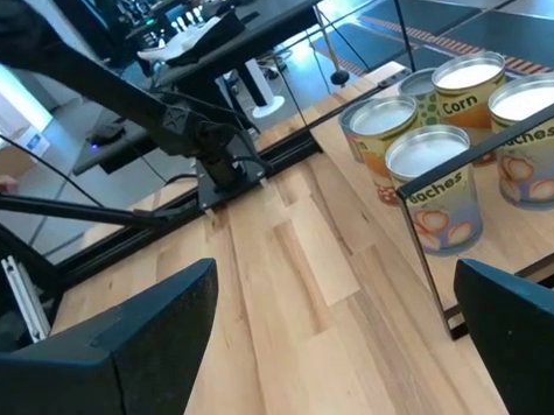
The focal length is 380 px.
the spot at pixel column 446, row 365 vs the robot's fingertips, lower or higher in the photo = Lower.
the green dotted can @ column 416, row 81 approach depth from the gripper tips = 42cm.
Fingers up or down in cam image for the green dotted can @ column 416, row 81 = Up.
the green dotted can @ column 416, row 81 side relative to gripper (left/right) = Right.
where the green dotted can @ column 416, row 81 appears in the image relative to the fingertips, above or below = Above.
